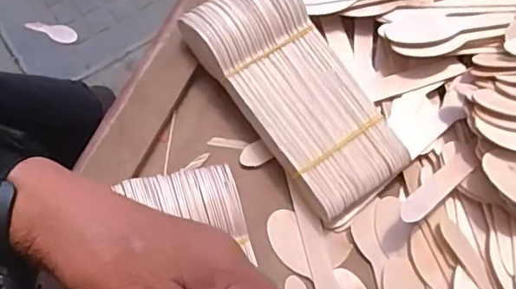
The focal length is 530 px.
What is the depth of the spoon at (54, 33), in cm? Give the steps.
Opposite edges: (25, 26), (78, 38)
Real span parallel to the image plane ≈ 8.4 cm
Apparent span = √((78 − 25)² + (38 − 26)²) = 54 px
Depth = focal length × real span / apparent span = 530 × 8.4 / 54 = 82.4 cm
